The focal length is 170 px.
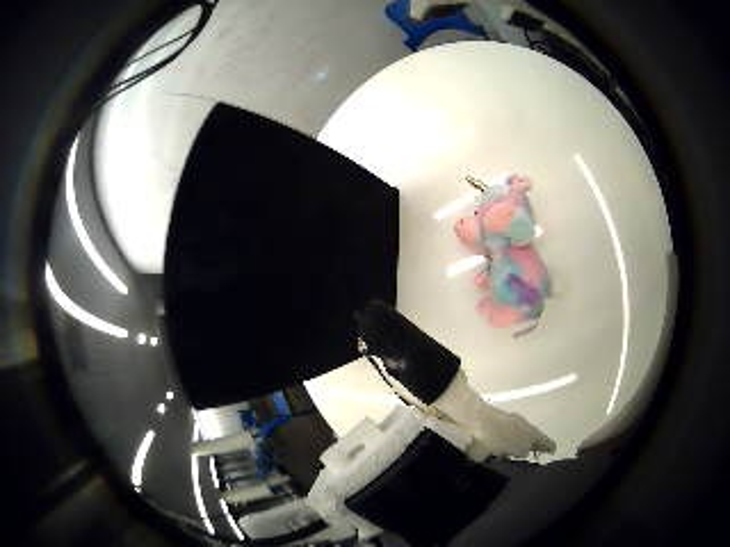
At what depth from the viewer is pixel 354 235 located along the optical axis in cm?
20.4

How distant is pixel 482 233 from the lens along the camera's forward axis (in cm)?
14.1

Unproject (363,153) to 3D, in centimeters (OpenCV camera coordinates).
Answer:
(0.4, -26.6, 34.8)

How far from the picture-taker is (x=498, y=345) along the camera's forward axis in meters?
0.168

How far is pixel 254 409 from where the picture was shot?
11.364ft

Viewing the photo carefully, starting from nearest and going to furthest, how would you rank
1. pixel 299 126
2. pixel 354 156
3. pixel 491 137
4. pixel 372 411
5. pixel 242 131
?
1. pixel 242 131
2. pixel 491 137
3. pixel 372 411
4. pixel 354 156
5. pixel 299 126

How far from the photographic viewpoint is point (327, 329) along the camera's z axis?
17.7 centimetres

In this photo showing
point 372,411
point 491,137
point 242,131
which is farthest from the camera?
point 372,411

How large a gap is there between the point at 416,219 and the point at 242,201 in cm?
23.4

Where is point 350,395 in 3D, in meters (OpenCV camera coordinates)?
(-0.028, 0.300, 0.347)

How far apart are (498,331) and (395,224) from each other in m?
0.216

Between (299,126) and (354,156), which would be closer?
(354,156)

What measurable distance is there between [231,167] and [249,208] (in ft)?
0.127

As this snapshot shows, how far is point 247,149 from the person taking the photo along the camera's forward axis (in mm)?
108

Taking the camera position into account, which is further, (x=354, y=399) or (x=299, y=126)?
(x=299, y=126)

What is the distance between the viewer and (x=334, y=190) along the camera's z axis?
17.9 centimetres

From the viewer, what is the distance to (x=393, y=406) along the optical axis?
26.8 centimetres

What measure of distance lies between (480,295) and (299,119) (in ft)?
6.398

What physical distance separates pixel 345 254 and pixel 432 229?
0.456ft

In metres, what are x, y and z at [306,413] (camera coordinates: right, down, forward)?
(-0.590, 1.548, 1.422)

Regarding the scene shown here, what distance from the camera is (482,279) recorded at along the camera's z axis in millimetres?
177

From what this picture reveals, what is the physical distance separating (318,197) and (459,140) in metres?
0.238

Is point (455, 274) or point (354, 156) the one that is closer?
point (455, 274)
